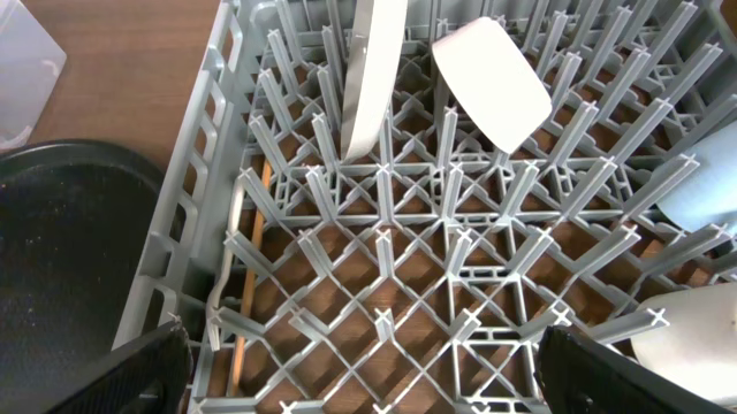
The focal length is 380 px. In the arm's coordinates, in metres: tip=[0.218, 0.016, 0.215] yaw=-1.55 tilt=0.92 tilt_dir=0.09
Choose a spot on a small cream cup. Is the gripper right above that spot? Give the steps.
Small cream cup: at (698, 327)
Spot straight below the gripper: (391, 385)
Gap right in the picture: about 0.182 m
Gap up in the picture: about 0.028 m
Picture right, in the arm's axes = (cos(yaw), sin(yaw)) = (cos(-1.55), sin(-1.55)) = (0.021, -1.000)
Picture up, in the arm's axes = (-sin(yaw), cos(yaw)) = (1.000, 0.021)
Move = gap right * picture right + gap up * picture up = 0.182 * (0.021, -1.000) + 0.028 * (1.000, 0.021) = (0.032, -0.181) m
New position = tip + move = (0.218, 0.016) + (0.032, -0.181) = (0.250, -0.165) m
Distance to move = sqrt(0.032^2 + (-0.181)^2) = 0.184 m
Lined up (within 0.02 m)? 0.184 >= 0.02, so no
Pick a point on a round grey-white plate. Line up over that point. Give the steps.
Round grey-white plate: at (374, 69)
Spot straight below the gripper: (391, 385)
Gap right in the picture: about -0.002 m
Gap up in the picture: about 0.171 m
Picture right, in the arm's axes = (cos(yaw), sin(yaw)) = (cos(-1.55), sin(-1.55)) = (0.021, -1.000)
Picture up, in the arm's axes = (-sin(yaw), cos(yaw)) = (1.000, 0.021)
Move = gap right * picture right + gap up * picture up = -0.002 * (0.021, -1.000) + 0.171 * (1.000, 0.021) = (0.171, 0.006) m
New position = tip + move = (0.218, 0.016) + (0.171, 0.006) = (0.389, 0.022) m
Distance to move = sqrt(0.171^2 + 0.006^2) = 0.171 m
Lined up before moving (within 0.02 m)? 0.171 >= 0.02, so no
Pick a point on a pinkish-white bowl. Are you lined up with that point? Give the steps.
Pinkish-white bowl: at (489, 82)
Spot straight below the gripper: (391, 385)
Gap right in the picture: about 0.081 m
Gap up in the picture: about 0.200 m
Picture right, in the arm's axes = (cos(yaw), sin(yaw)) = (cos(-1.55), sin(-1.55)) = (0.021, -1.000)
Picture up, in the arm's axes = (-sin(yaw), cos(yaw)) = (1.000, 0.021)
Move = gap right * picture right + gap up * picture up = 0.081 * (0.021, -1.000) + 0.200 * (1.000, 0.021) = (0.202, -0.077) m
New position = tip + move = (0.218, 0.016) + (0.202, -0.077) = (0.420, -0.061) m
Distance to move = sqrt(0.202^2 + (-0.077)^2) = 0.216 m
Lined up (within 0.02 m)? 0.216 >= 0.02, so no
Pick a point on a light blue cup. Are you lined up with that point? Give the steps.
Light blue cup: at (703, 190)
Spot straight below the gripper: (391, 385)
Gap right in the picture: about 0.238 m
Gap up in the picture: about 0.131 m
Picture right, in the arm's axes = (cos(yaw), sin(yaw)) = (cos(-1.55), sin(-1.55)) = (0.021, -1.000)
Picture up, in the arm's axes = (-sin(yaw), cos(yaw)) = (1.000, 0.021)
Move = gap right * picture right + gap up * picture up = 0.238 * (0.021, -1.000) + 0.131 * (1.000, 0.021) = (0.136, -0.235) m
New position = tip + move = (0.218, 0.016) + (0.136, -0.235) = (0.354, -0.219) m
Distance to move = sqrt(0.136^2 + (-0.235)^2) = 0.272 m
Lined up (within 0.02 m)? 0.272 >= 0.02, so no
